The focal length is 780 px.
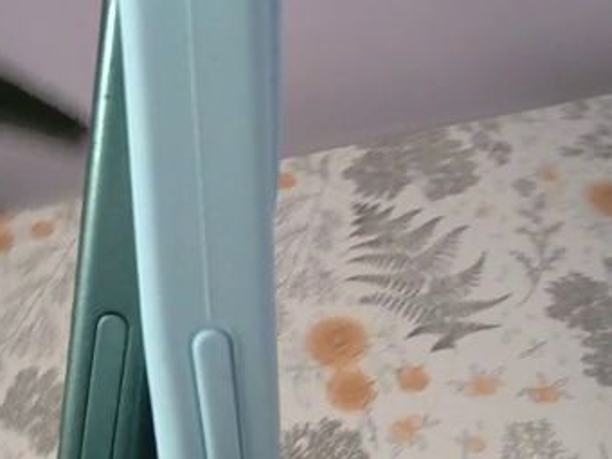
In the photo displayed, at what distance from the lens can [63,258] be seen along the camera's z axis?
601mm

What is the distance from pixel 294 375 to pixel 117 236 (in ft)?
1.449

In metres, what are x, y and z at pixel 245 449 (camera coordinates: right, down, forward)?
(-0.005, 0.019, 0.067)

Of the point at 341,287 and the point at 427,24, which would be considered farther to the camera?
the point at 427,24

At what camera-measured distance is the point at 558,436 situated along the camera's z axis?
0.454 meters

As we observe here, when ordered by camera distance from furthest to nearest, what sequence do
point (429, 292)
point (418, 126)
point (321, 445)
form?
point (418, 126) > point (429, 292) > point (321, 445)

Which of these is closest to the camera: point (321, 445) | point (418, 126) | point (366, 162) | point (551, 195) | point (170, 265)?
point (170, 265)

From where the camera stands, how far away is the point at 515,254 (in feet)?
1.840

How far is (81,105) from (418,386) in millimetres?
377

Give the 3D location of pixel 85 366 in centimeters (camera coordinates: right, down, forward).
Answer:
(-2.1, 1.3, 7.0)

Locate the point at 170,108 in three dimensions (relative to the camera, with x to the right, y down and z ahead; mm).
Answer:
(-11, -9, 59)

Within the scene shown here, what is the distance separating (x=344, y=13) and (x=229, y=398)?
618 mm

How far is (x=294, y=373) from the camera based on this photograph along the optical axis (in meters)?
0.502

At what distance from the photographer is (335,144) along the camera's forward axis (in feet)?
2.426

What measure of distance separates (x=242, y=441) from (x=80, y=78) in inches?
24.50

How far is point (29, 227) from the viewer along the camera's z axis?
633 mm

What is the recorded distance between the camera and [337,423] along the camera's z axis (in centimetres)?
47.1

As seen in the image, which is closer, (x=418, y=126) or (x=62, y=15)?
(x=62, y=15)

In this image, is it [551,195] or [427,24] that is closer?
[551,195]

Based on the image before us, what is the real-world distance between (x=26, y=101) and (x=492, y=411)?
15.71 inches

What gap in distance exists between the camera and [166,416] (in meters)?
0.065

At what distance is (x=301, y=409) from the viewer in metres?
0.481

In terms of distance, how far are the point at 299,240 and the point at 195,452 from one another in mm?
526
